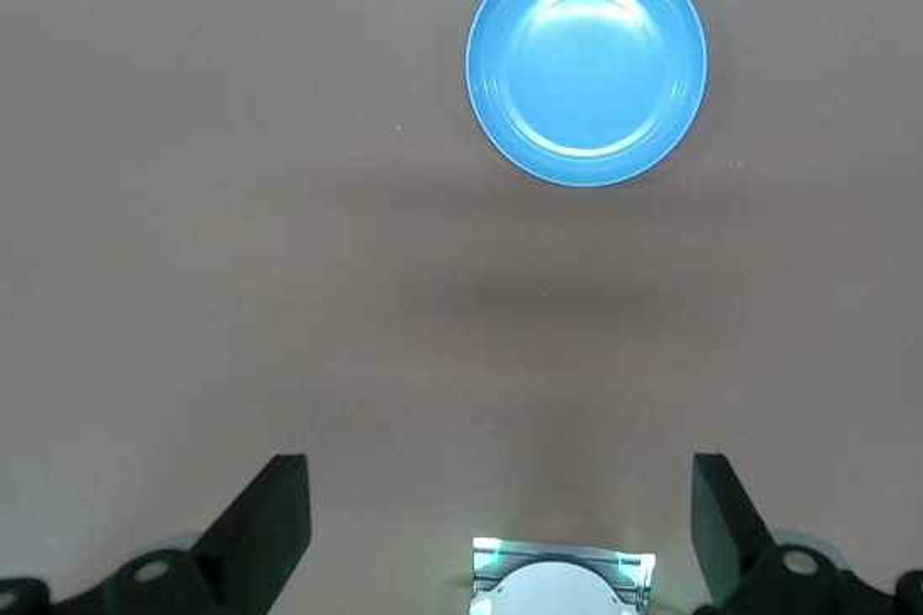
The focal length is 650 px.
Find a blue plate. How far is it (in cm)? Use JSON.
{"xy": [589, 42], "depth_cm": 54.6}
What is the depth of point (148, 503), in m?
0.699
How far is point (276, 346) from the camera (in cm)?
64.0
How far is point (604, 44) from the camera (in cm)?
54.6
